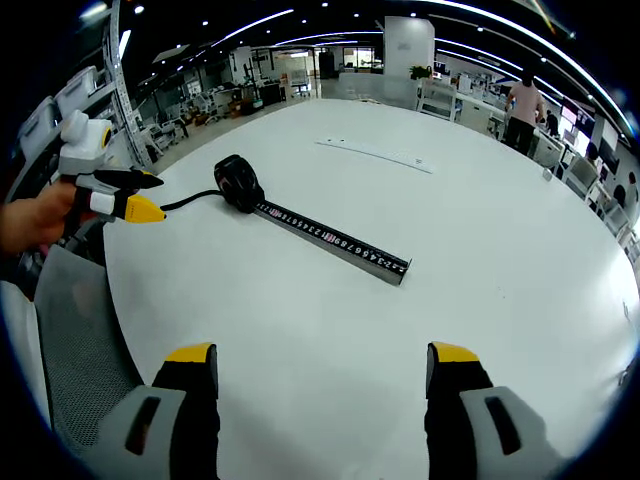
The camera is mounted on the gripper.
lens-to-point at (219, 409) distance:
142 millimetres
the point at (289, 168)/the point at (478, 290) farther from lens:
the point at (289, 168)
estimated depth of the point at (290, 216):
292 millimetres
